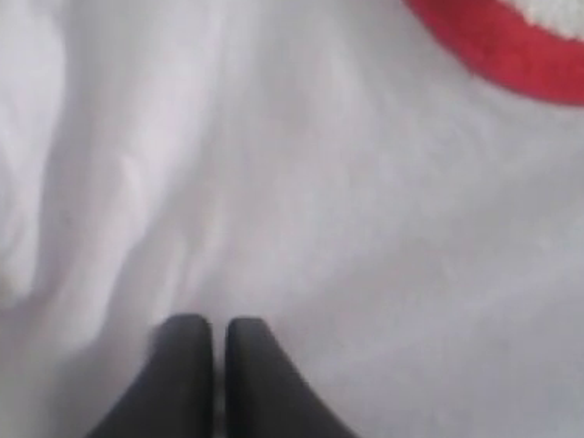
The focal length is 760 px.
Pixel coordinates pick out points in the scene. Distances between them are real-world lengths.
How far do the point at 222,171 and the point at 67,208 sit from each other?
0.091 ft

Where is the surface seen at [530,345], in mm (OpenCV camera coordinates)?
(44, 24, 149)

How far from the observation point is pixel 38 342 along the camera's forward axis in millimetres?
126

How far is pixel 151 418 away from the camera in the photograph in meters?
0.089

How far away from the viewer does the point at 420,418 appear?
14.5cm

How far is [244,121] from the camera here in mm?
135

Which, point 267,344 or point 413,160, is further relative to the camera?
point 413,160

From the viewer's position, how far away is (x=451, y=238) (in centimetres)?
14.5

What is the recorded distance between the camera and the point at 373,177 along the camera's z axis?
0.141 metres

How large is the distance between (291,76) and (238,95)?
0.010 m

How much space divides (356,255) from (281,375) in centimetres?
4.5

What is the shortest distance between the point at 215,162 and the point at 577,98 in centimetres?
6.9

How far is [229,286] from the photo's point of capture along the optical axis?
5.33 inches

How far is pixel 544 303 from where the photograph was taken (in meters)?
0.149

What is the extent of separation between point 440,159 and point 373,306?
0.098ft

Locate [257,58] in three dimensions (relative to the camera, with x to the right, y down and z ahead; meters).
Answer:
(-0.006, -0.028, 0.135)

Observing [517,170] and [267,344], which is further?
[517,170]

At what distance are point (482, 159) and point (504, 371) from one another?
40 mm

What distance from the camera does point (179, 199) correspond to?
13.2cm

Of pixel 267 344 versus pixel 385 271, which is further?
pixel 385 271

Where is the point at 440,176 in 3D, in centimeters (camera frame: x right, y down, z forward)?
(2.7, -0.8, 14.4)
